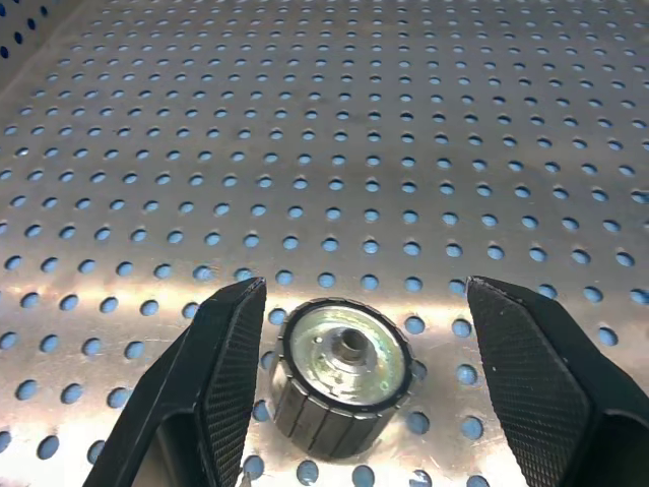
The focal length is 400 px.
depth order point (627, 34) vs point (647, 302) - farther: point (627, 34)
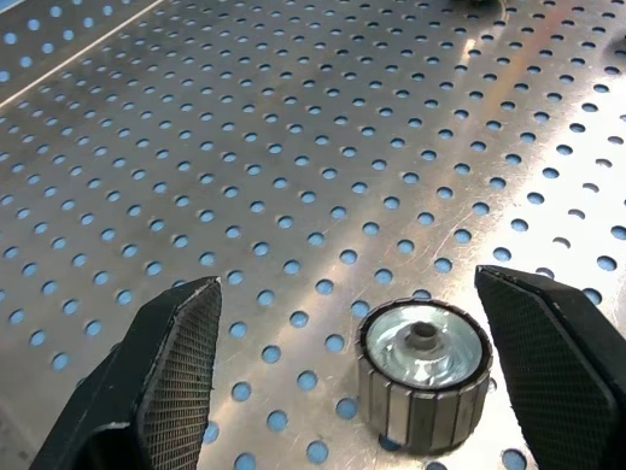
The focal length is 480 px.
depth order point (1, 194) vs point (531, 242) - farther: point (1, 194)
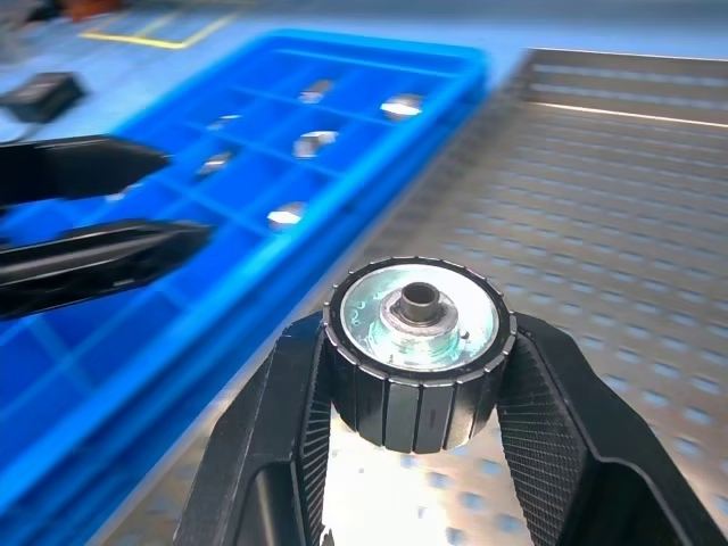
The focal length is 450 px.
depth order point (430, 191) vs point (589, 387) - farther: point (430, 191)
